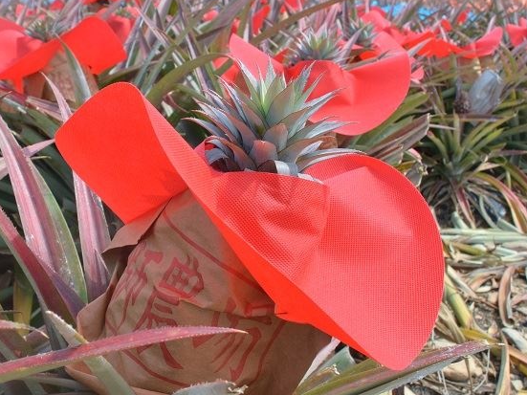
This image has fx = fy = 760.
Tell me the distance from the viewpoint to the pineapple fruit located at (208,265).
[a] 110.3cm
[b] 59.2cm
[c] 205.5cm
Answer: b
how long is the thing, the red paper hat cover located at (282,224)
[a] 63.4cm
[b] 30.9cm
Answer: b
